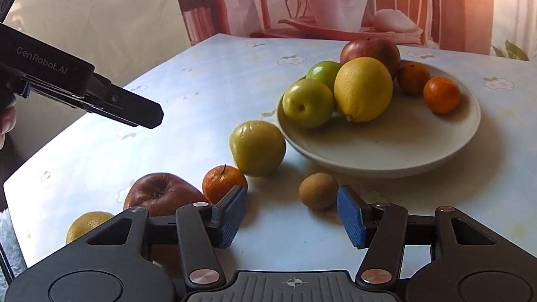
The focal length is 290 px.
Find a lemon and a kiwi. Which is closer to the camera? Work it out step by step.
Lemon: at (363, 88), depth: about 25.3 cm
Kiwi: at (318, 190), depth: about 19.9 cm
Depths: 19.9 < 25.3
Closer: kiwi
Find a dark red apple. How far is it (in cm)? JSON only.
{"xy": [160, 195], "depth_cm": 17.0}
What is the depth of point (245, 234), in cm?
20.0
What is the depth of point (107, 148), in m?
0.33
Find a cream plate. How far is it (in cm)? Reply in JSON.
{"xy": [383, 150], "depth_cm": 24.3}
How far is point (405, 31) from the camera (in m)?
0.55
